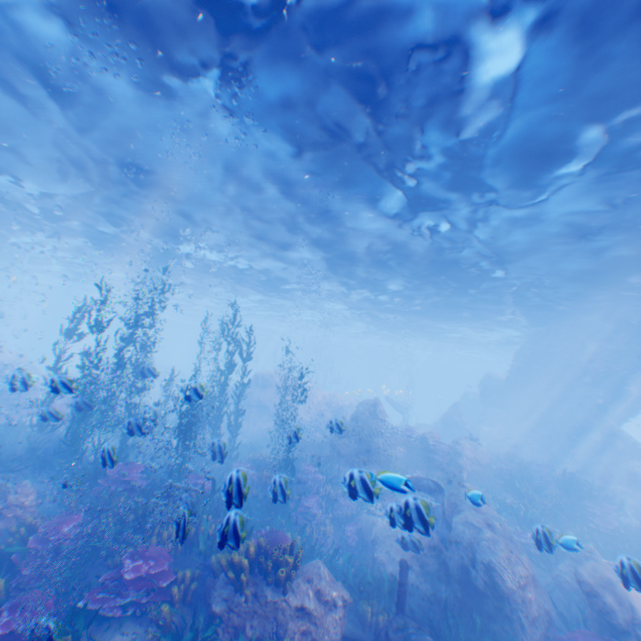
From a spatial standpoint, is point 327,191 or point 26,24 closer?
point 26,24

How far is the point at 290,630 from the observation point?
260 inches

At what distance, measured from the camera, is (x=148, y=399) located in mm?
37312

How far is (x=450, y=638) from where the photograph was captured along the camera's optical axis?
700cm

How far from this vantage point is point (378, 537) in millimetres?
11062

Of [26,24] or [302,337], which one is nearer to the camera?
[26,24]

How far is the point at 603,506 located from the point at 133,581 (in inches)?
790

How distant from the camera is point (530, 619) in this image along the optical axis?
7949 millimetres

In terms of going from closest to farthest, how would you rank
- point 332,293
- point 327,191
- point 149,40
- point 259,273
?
point 149,40, point 327,191, point 259,273, point 332,293

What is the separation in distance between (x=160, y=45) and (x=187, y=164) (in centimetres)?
477

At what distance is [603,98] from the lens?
7270 millimetres

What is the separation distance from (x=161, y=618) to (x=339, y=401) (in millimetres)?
24421

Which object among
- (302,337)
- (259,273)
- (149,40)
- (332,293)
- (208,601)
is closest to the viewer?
(208,601)

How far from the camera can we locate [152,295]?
43.1ft

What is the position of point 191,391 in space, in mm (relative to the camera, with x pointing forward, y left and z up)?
(7617, 3059, -1678)

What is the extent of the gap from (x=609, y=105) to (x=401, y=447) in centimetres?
1687

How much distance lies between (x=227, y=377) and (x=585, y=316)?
2587 cm

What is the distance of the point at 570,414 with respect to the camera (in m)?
24.7

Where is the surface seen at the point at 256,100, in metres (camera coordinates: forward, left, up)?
(8.71, 1.73, 5.98)

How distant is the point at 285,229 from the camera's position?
16.5 metres

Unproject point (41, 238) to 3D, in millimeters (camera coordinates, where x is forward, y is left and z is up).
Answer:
(24219, 21078, 6168)

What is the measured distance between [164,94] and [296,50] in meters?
4.22

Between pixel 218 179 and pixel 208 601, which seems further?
pixel 218 179
